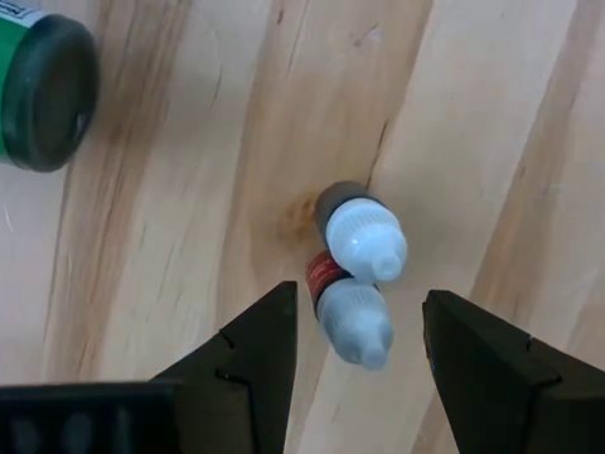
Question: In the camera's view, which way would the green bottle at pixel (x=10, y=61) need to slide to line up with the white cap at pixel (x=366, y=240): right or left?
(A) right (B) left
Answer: (A)

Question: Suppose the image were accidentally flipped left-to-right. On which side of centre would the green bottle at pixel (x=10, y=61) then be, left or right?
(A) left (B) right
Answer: (B)

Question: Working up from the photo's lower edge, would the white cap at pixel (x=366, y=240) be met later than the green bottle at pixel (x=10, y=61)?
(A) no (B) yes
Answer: (A)

